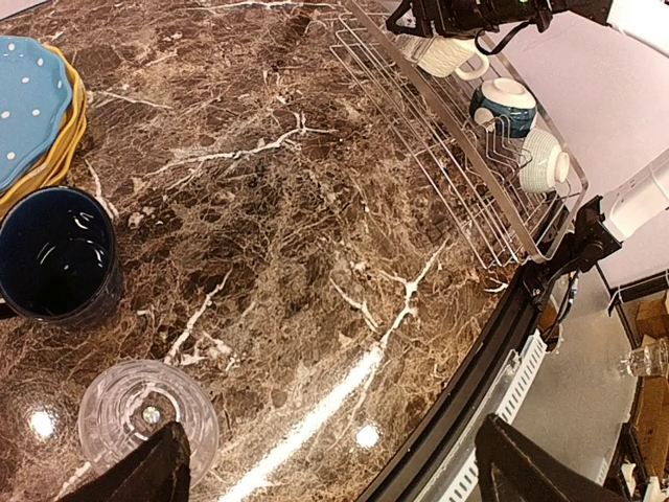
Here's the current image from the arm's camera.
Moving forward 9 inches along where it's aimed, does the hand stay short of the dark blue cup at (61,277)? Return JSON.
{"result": false}
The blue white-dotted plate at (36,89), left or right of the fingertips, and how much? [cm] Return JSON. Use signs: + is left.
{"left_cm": 26.0}
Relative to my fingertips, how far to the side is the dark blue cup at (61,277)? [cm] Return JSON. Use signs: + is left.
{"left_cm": 22.0}
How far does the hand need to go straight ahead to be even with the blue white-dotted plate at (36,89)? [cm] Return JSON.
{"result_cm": 19.7}
